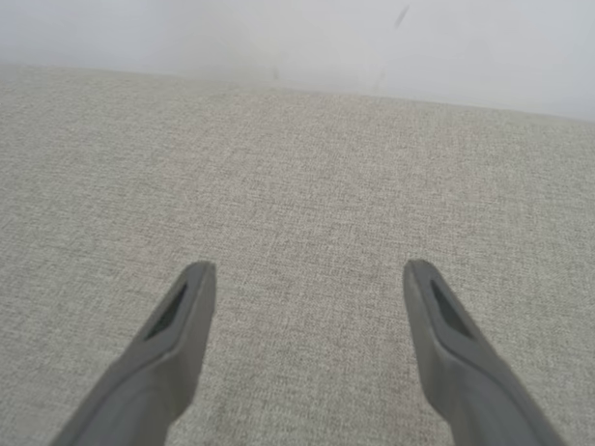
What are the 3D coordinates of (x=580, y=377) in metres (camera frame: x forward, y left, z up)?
(0.145, -0.089, -0.049)

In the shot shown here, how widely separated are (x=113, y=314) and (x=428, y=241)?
0.120 metres

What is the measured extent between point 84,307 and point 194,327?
0.098 meters

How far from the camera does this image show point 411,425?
0.447ft

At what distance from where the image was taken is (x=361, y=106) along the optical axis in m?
0.294

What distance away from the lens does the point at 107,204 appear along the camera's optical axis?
0.692 ft

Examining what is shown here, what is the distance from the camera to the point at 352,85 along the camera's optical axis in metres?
0.451

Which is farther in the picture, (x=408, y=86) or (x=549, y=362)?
(x=408, y=86)

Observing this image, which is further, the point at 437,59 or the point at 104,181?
the point at 437,59

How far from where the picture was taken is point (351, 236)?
19.1 centimetres

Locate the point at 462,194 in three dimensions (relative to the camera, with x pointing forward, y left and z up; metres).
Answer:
(0.211, -0.074, 0.013)

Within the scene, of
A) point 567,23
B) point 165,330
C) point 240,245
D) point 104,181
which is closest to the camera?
point 165,330

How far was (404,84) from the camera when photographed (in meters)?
0.436

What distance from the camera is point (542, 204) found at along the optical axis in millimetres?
207

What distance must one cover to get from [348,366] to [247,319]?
3.8 cm

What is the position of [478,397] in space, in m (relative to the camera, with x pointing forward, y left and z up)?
(0.072, -0.028, -0.027)

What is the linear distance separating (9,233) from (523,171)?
0.232m

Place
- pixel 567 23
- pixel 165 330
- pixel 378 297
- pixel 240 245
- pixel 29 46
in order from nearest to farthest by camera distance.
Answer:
pixel 165 330 < pixel 378 297 < pixel 240 245 < pixel 567 23 < pixel 29 46

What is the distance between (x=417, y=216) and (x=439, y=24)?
10.29 inches

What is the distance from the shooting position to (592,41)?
365 millimetres

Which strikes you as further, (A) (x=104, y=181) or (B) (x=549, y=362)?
(A) (x=104, y=181)

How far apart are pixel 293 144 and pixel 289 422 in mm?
148

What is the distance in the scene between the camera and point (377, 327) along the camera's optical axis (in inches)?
6.29
